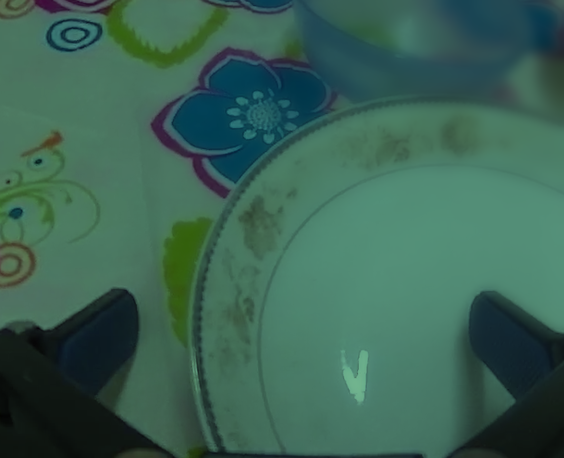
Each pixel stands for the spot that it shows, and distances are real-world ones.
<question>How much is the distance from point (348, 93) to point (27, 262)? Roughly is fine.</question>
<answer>approx. 131 millimetres</answer>
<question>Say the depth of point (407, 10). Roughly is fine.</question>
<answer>approx. 252 millimetres</answer>
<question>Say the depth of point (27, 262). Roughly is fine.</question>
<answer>approx. 168 millimetres</answer>
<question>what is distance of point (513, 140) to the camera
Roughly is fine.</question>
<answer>approx. 184 millimetres</answer>
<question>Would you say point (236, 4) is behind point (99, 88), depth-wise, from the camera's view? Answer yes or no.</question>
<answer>yes</answer>
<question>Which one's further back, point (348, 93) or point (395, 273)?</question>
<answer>point (348, 93)</answer>
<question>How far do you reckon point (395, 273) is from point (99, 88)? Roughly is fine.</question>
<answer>approx. 139 millimetres</answer>
